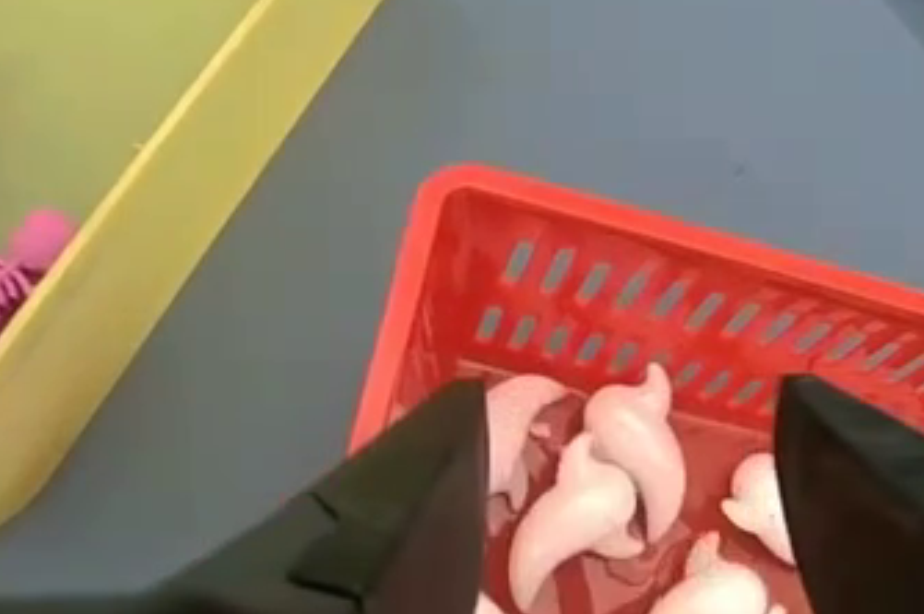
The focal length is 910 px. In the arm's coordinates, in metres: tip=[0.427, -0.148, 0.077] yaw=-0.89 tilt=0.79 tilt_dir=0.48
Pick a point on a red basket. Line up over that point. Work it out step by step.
Red basket: pixel (828, 324)
Where the gripper would land: (530, 524)
Offset right in the picture ~ 0.047 m
Offset up in the picture ~ 0.031 m
Picture right, in the arm's axes = (cos(yaw), sin(yaw)) = (cos(-0.89), sin(-0.89)) = (0.629, -0.777)
Picture up, in the arm's axes = (-sin(yaw), cos(yaw)) = (0.777, 0.629)
Move = offset right * picture right + offset up * picture up = 0.047 * (0.629, -0.777) + 0.031 * (0.777, 0.629) = (0.054, -0.017) m
Target = tip + move = (0.427, -0.148) + (0.054, -0.017) = (0.481, -0.165) m
Distance to move = sqrt(0.054**2 + (-0.017)**2) = 0.057 m
Already lined up (within 0.02 m)? 0.057 >= 0.02, so no
